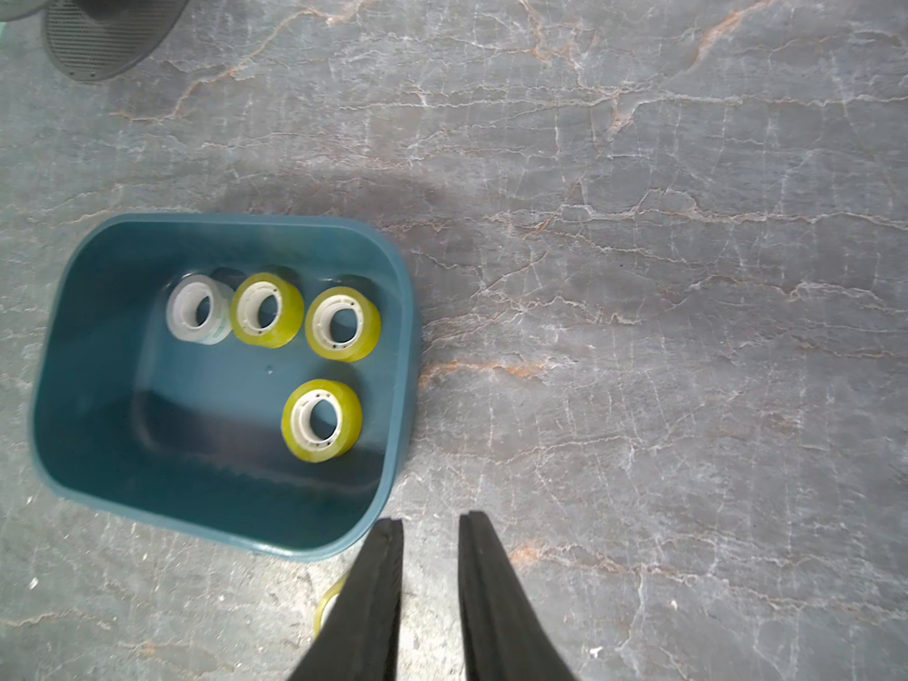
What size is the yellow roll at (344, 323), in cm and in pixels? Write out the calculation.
Actual size ≈ 5.1 cm
Edges: (306, 318), (380, 329)
Size in pixels = √((380 - 306)² + (329 - 318)²) = 75 px
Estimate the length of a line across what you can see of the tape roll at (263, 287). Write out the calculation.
Actual size ≈ 4.7 cm
Edges: (260, 345), (274, 275)
Size in pixels = √((274 - 260)² + (345 - 275)²) = 71 px
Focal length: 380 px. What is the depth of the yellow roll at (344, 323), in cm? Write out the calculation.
Depth = focal length × actual size / size in pixels = 380 × 5.1 / 75 = 25.8 cm
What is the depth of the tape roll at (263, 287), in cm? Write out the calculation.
Depth = focal length × actual size / size in pixels = 380 × 4.7 / 71 = 25.2 cm
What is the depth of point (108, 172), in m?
0.352
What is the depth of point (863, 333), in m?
0.202
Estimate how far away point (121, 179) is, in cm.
34.7
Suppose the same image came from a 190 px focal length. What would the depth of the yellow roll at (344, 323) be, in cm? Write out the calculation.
Depth = focal length × actual size / size in pixels = 190 × 5.1 / 75 = 12.9 cm
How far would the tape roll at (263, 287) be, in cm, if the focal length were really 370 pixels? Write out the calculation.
Depth = focal length × actual size / size in pixels = 370 × 4.7 / 71 = 24.5 cm
